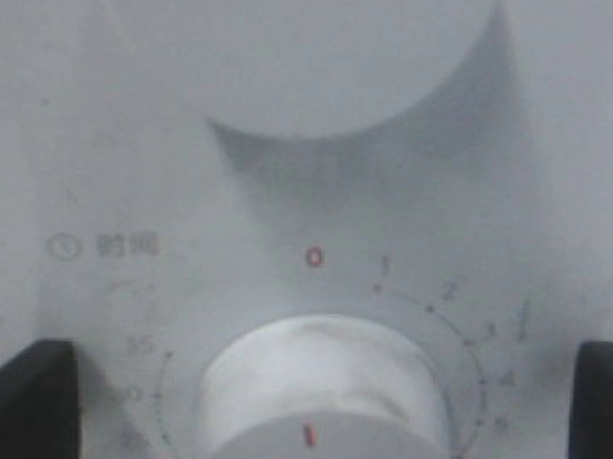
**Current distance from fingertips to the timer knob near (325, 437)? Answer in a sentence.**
The Euclidean distance from the gripper fingertips to the timer knob near (325, 437) is 0.011 metres.

